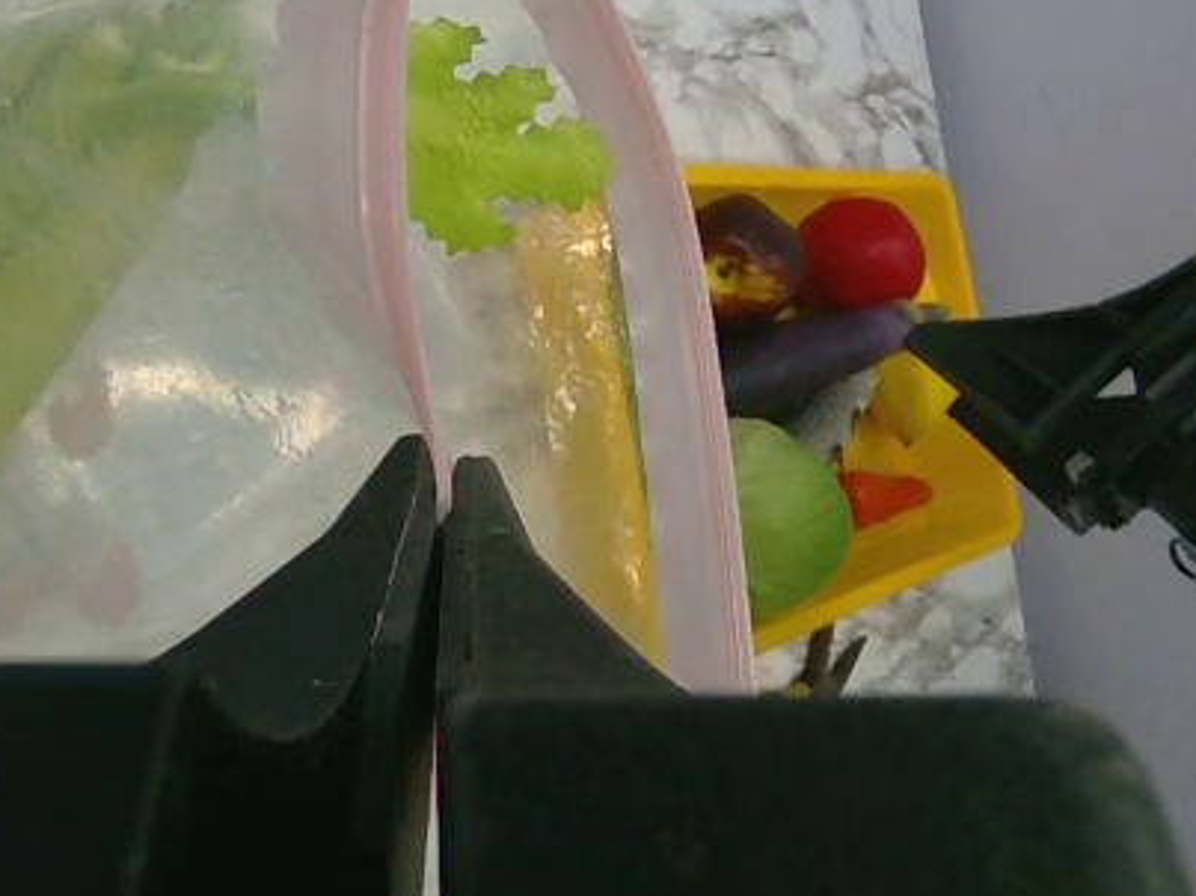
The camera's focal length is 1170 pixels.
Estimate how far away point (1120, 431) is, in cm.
47.6
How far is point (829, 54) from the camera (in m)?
0.828
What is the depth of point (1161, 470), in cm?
47.6
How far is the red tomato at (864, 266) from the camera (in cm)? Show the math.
Real span ≈ 6.7 cm
Edges: (857, 198), (868, 304)
Span in pixels = √((868 − 857)² + (304 − 198)²) = 107 px
Depth = focal length × real span ÷ span in pixels = 1170 × 6.7 ÷ 107 = 73.3 cm
